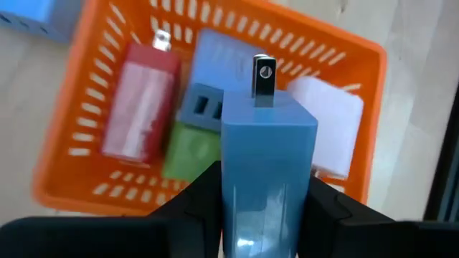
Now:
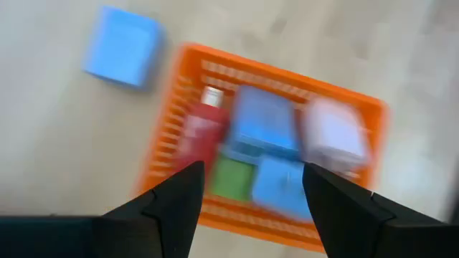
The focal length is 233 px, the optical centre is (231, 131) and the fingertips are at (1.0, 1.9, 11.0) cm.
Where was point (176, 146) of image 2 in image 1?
[105, 111]
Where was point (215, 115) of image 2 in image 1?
[163, 63]
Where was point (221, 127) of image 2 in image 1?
[172, 81]
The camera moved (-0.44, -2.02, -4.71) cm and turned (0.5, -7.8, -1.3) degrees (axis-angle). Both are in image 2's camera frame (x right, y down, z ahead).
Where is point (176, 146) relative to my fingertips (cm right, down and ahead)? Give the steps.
Same point in image 1: (105, 111)
Lens distortion: small
Without the rotation = (105, 111) rotated by (-0.5, 7.8, 1.3) degrees = (144, 112)
Parallax in y = 112 − 146 = -34 px
Pixels from centre = 112 − 131 = -19 px
Depth = (focal length × move down − pixels from centre × move ahead) / parallax = (233 × (-2.02) − (-19) × (-4.71)) / (-34) = (-470.66 − 89.49) / (-34) = -560.15 / (-34) = 16.5 cm
Right of the camera = (x − centre x) × depth / focal length = (176 − 231) × 16.5 / 233 = -3.9 cm
Down from the camera = (y − centre y) × depth / focal length = (146 − 131) × 16.5 / 233 = 1.1 cm
Offset = (right, down, depth) − fingertips = (-3.9, 1.1, 16.5) − (1.0, 1.9, 11.0) = (-4.9, -0.8, 5.5) cm
Would the fingertips close on that exact spot? no
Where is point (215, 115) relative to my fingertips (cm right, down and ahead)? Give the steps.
Same point in image 1: (163, 63)
Lens distortion: small
Without the rotation = (163, 63) rotated by (-0.5, 7.8, 1.3) degrees = (198, 66)
Parallax in y = 66 − 115 = -49 px
Pixels from centre = 66 − 131 = -65 px
Depth = (focal length × move down − pixels from centre × move ahead) / parallax = (233 × (-2.02) − (-65) × (-4.71)) / (-49) = (-470.66 − 306.15) / (-49) = -776.81 / (-49) = 15.9 cm
Right of the camera = (x − centre x) × depth / focal length = (215 − 231) × 15.9 / 233 = -1.1 cm
Down from the camera = (y − centre y) × depth / focal length = (115 − 131) × 15.9 / 233 = -1.1 cm
Offset = (right, down, depth) − fingertips = (-1.1, -1.1, 15.9) − (1.0, 1.9, 11.0) = (-2.1, -3.0, 4.9) cm
Would the fingertips close on that exact spot? no
